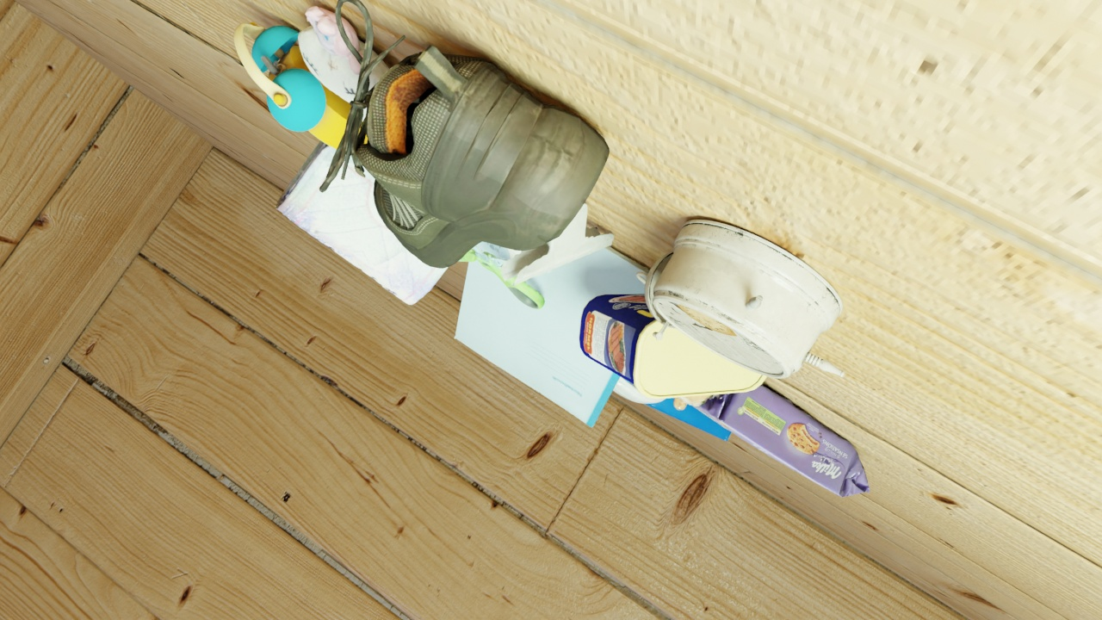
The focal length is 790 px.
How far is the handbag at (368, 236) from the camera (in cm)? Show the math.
Edge pixels: (297, 173), (442, 276)
Actual size ~ 16.3 cm
Apparent size = sqrt((442 - 297)**2 + (276 - 173)**2) = 178 px
Depth = focal length * actual size / apparent size = 790 * 16.3 / 178 = 72.3 cm
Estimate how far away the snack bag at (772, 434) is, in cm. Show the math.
Edge pixels: (716, 396), (868, 490)
Actual size ~ 18.9 cm
Apparent size = sqrt((868 - 716)**2 + (490 - 396)**2) = 179 px
Depth = focal length * actual size / apparent size = 790 * 18.9 / 179 = 83.4 cm
